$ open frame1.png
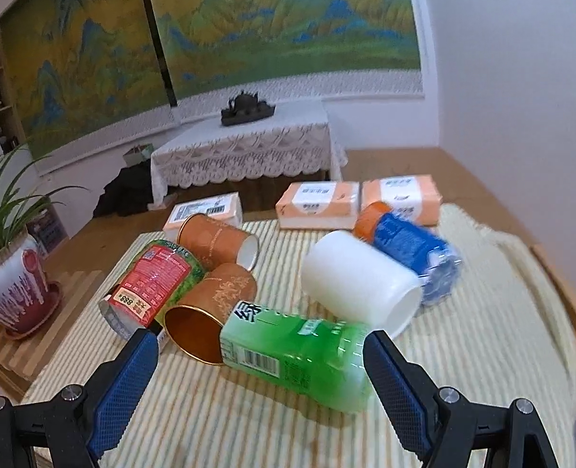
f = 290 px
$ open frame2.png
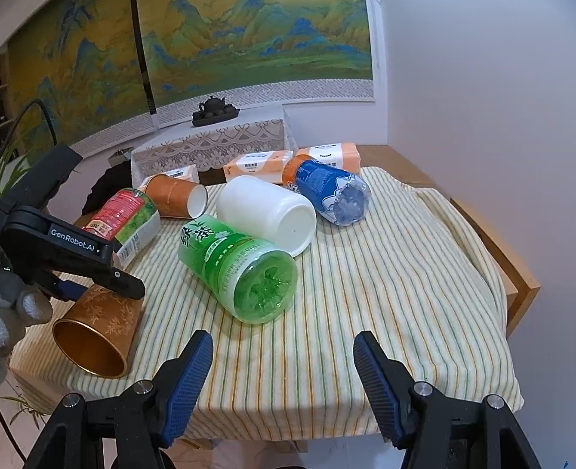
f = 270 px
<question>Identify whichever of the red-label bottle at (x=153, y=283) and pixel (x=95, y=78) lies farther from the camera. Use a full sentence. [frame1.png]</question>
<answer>For the red-label bottle at (x=153, y=283) versus pixel (x=95, y=78), the deeper object is pixel (x=95, y=78).</answer>
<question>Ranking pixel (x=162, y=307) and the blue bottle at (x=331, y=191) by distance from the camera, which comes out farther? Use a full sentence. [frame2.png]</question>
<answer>From the camera's viewpoint, the farther of pixel (x=162, y=307) and the blue bottle at (x=331, y=191) is the blue bottle at (x=331, y=191).</answer>
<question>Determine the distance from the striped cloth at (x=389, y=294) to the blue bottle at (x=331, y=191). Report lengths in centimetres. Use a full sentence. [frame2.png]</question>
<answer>The 3D distance between the striped cloth at (x=389, y=294) and the blue bottle at (x=331, y=191) comes to 13 centimetres.</answer>
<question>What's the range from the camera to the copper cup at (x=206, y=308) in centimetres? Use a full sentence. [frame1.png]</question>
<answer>The scene depth at the copper cup at (x=206, y=308) is 23 centimetres.</answer>
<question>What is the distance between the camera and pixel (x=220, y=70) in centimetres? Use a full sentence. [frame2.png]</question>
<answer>The camera sees pixel (x=220, y=70) at a depth of 144 centimetres.</answer>
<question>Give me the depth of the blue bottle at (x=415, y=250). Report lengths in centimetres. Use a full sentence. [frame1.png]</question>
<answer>The picture puts the blue bottle at (x=415, y=250) at a depth of 26 centimetres.</answer>
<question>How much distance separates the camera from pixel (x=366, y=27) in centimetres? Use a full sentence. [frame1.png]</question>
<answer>The scene depth at pixel (x=366, y=27) is 129 centimetres.</answer>
